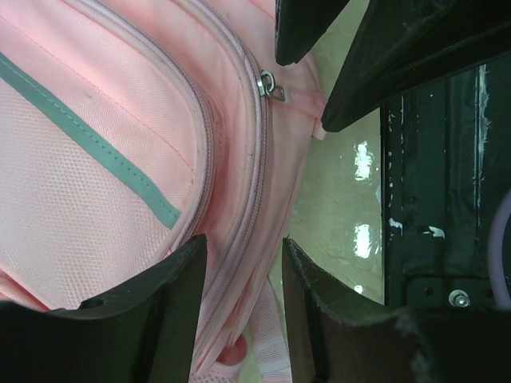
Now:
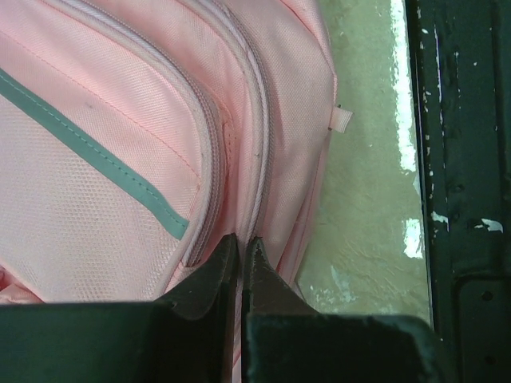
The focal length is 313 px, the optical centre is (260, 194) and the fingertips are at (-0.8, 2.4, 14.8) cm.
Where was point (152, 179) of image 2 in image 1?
[147, 171]
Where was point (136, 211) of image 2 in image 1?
[129, 200]
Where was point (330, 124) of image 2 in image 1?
[313, 132]
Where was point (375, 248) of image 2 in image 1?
[340, 248]
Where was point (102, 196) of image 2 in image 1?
[93, 184]
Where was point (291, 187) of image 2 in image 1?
[278, 188]
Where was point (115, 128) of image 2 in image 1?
[113, 119]
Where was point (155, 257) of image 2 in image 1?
[144, 244]
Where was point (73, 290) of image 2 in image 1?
[57, 274]
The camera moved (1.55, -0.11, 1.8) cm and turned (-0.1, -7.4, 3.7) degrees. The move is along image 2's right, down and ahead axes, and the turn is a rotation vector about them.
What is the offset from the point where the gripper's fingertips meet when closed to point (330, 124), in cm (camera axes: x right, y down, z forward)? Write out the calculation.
Match in image 1: (313, 132)
Lens distortion: small
Without the rotation = (313, 132) rotated by (0.1, 7.4, -3.7) degrees = (351, 125)
Parallax in x = 351 − 330 = 21 px
Pixels from centre = 351 − 260 = 91 px
Depth = (focal length × move right − pixels from centre × move ahead) ÷ parallax = (313 × 1.55 − 91 × 1.8) ÷ 21 = (485.15 − 163.8) ÷ 21 = 321.35 ÷ 21 = 15.3 cm
Right of the camera = (x − centre x) × depth ÷ focal length = (330 − 260) × 15.3 ÷ 313 = 3.4 cm
Down from the camera = (y − centre y) × depth ÷ focal length = (124 − 194) × 15.3 ÷ 313 = -3.4 cm
Offset = (right, down, depth) − fingertips = (3.4, -3.4, 15.3) − (-0.8, 2.4, 14.8) = (4.2, -5.8, 0.5) cm
If I closed now, would that point be between the fingertips? no
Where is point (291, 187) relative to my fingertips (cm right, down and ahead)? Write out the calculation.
Match in image 1: (278, 188)
Lens distortion: small
Without the rotation = (278, 188) rotated by (0.1, 7.4, -3.7) degrees = (319, 185)
Parallax in x = 319 − 291 = 28 px
Pixels from centre = 319 − 260 = 59 px
Depth = (focal length × move right − pixels from centre × move ahead) ÷ parallax = (313 × 1.55 − 59 × 1.8) ÷ 28 = (485.15 − 106.2) ÷ 28 = 378.95 ÷ 28 = 13.5 cm
Right of the camera = (x − centre x) × depth ÷ focal length = (291 − 260) × 13.5 ÷ 313 = 1.3 cm
Down from the camera = (y − centre y) × depth ÷ focal length = (187 − 194) × 13.5 ÷ 313 = -0.3 cm
Offset = (right, down, depth) − fingertips = (1.3, -0.3, 13.5) − (-0.8, 2.4, 14.8) = (2.1, -2.7, -1.3) cm
If I closed now, would that point be between the fingertips? no
